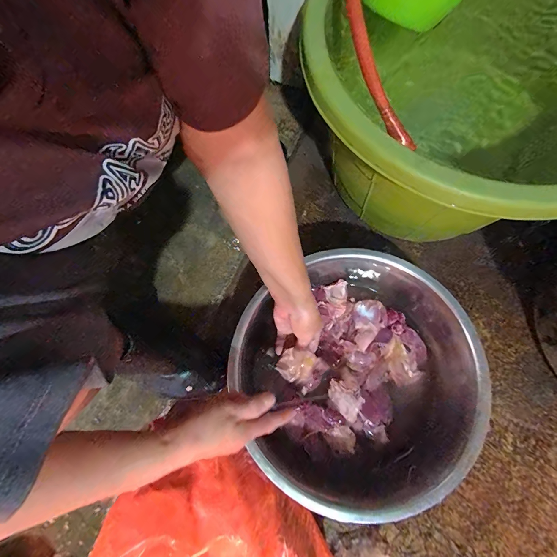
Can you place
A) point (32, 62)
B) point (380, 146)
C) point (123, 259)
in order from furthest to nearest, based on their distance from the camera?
1. point (123, 259)
2. point (380, 146)
3. point (32, 62)

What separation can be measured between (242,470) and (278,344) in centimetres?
18.5

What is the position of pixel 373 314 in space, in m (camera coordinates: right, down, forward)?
(0.171, 0.064, 0.561)

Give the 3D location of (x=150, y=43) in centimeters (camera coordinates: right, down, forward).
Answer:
(-7.7, -14.2, 18.9)

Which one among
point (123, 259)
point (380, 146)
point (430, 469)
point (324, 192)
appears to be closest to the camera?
point (380, 146)

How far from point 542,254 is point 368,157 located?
384mm

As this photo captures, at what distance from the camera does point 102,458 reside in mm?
296

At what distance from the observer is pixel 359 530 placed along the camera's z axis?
1.625ft

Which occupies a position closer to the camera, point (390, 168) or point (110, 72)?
point (110, 72)

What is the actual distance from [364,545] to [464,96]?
0.72 metres

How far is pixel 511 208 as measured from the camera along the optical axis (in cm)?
34.2

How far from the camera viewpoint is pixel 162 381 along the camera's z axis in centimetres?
49.2

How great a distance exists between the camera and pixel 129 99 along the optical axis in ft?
0.64

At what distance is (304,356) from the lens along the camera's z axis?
1.648 ft

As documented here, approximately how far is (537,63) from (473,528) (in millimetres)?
713

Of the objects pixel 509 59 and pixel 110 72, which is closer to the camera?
pixel 110 72

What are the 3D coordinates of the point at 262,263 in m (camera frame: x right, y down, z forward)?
(-0.021, -0.019, 0.414)

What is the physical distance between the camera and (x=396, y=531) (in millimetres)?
493

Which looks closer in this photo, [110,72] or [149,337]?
[110,72]

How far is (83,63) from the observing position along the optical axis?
0.17 metres

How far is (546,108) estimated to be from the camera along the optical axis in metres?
0.45

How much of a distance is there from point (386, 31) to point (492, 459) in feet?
2.40

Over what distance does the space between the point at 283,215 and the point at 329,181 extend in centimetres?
36.0
